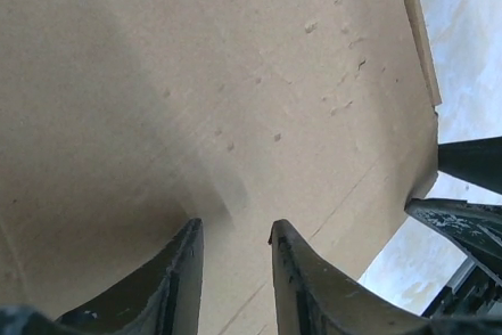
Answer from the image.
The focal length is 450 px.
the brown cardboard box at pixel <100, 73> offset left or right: 3.9 centimetres to the left
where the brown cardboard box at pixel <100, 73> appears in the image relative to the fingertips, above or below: above
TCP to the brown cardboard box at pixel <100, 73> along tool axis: 1.8 centimetres
